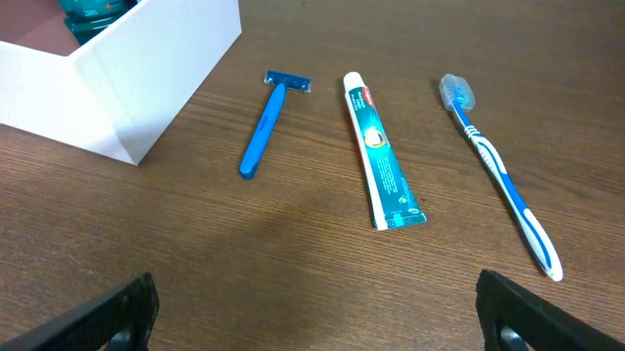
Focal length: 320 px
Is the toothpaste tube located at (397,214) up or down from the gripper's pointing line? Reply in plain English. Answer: In the gripper's frame, the vertical direction toward the toothpaste tube located at (397,214) is down.
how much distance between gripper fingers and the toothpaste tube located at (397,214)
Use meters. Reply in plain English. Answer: Right now, the toothpaste tube located at (397,214) is 0.136 m from the gripper tips.
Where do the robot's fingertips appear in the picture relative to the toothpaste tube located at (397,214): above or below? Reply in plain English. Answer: The robot's fingertips appear below the toothpaste tube located at (397,214) in the picture.
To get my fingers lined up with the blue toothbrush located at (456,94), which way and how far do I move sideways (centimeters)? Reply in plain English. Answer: The sideways correction needed to align the end effector with the blue toothbrush located at (456,94) is 13.1 cm to the right.
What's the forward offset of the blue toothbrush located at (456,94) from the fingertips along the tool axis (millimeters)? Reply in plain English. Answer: The approach-axis offset between the TCP and the blue toothbrush located at (456,94) is 217 mm.
